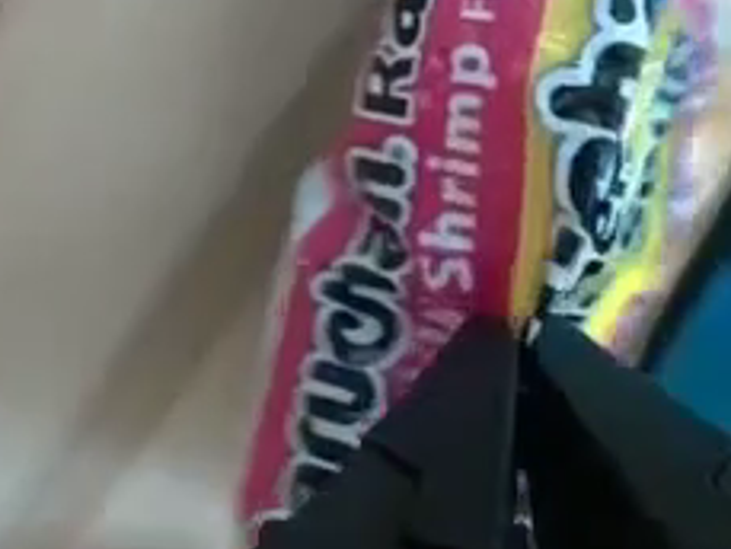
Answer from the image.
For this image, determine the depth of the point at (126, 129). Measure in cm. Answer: roughly 13.5 cm
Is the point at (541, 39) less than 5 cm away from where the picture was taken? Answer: no
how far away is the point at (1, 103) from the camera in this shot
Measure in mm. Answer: roughly 121 mm
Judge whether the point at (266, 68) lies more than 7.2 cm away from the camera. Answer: yes
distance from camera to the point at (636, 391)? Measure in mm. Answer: roughly 85 mm
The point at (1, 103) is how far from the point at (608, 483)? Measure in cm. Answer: roughly 8.3 cm
